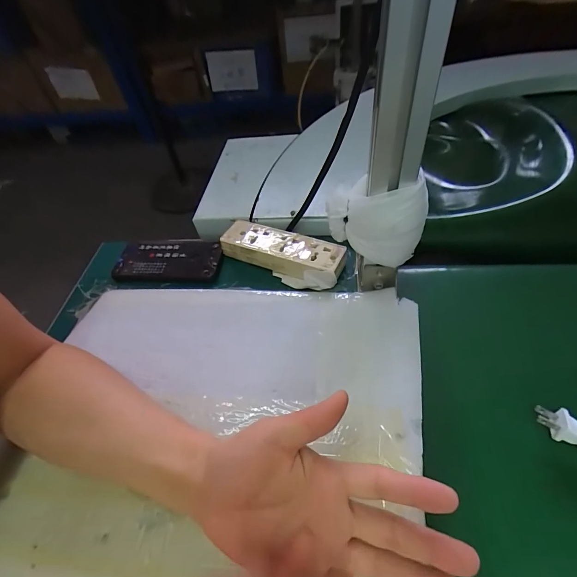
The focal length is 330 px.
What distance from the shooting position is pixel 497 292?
45.0 cm

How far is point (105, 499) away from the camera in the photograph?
29.0cm

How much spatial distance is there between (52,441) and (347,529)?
24.5cm

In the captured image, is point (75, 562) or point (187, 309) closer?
point (75, 562)

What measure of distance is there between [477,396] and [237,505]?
422mm

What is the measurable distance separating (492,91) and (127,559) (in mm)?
919

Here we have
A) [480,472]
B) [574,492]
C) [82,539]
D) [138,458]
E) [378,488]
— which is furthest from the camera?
[480,472]

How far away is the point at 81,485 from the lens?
30.1 cm

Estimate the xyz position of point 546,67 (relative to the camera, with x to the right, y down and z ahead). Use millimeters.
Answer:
(591, -507, 753)

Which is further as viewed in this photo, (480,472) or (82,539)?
(480,472)

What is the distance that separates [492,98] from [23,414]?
90.4cm

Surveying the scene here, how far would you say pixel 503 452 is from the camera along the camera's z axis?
0.463 m

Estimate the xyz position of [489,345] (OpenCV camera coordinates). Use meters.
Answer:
(0.291, 0.082, 0.475)

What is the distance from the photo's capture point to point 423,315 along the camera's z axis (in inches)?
19.61

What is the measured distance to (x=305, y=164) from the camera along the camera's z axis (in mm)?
589

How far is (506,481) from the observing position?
1.483 ft

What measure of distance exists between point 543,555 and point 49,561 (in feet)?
1.779

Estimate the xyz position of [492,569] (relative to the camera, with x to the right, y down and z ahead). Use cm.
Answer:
(27.0, 37.2, 43.4)

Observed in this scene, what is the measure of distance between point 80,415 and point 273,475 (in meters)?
0.186

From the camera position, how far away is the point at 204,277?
0.441 meters

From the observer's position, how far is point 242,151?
62.8 cm

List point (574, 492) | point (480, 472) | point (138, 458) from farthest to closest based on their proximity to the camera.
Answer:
point (480, 472) → point (574, 492) → point (138, 458)

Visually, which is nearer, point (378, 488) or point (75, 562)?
point (378, 488)
